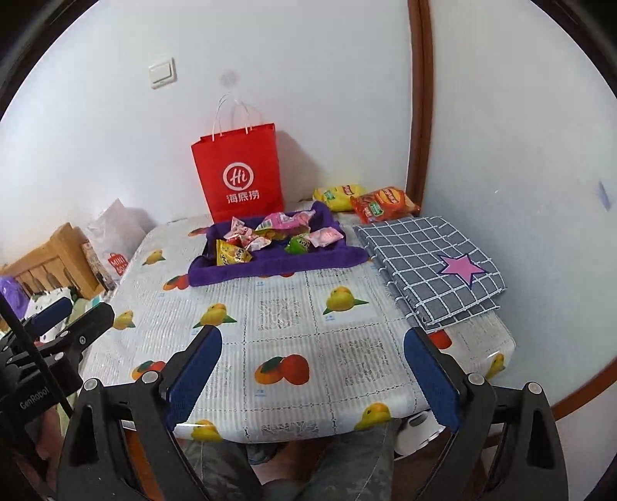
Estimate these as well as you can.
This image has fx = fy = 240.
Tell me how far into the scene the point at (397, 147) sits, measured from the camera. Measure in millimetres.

Close to 724mm.

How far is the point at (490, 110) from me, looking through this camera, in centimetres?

I'd say 36.0cm.

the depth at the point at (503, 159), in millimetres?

Estimated at 379mm.

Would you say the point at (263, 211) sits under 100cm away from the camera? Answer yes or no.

yes

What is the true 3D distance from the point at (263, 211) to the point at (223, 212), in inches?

Around 4.8in.

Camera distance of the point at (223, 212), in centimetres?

It's 66.3cm away.

